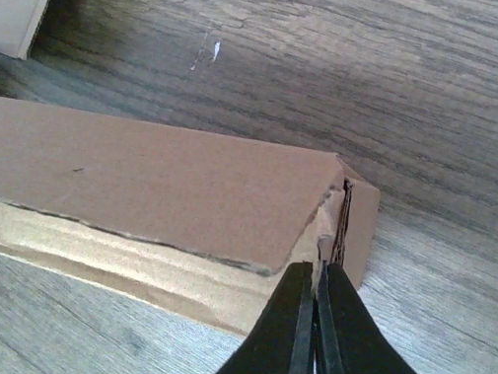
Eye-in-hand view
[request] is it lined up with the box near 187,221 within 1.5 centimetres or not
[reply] no
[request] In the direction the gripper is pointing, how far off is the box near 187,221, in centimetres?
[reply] 0.6 centimetres
